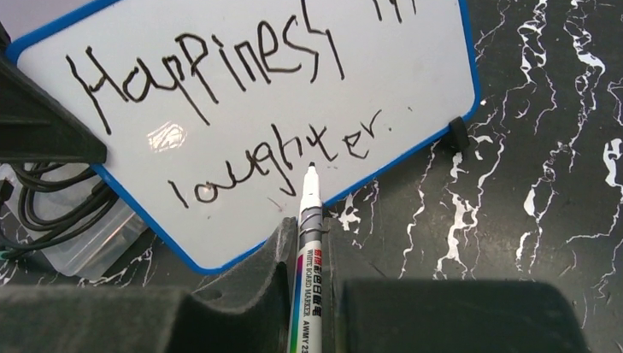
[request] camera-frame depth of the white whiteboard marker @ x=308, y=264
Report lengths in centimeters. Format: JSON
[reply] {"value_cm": 11.4}
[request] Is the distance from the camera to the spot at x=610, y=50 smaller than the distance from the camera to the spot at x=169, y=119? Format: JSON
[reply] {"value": false}
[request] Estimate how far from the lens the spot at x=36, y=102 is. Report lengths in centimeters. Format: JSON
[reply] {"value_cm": 21.5}
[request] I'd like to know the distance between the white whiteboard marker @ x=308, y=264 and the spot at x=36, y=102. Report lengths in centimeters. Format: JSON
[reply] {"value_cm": 19.7}
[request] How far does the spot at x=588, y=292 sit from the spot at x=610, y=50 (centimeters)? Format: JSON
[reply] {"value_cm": 26.8}
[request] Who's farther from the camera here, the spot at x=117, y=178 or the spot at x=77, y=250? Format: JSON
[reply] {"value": "spot at x=77, y=250"}
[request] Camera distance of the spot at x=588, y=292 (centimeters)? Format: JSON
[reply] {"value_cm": 26.2}
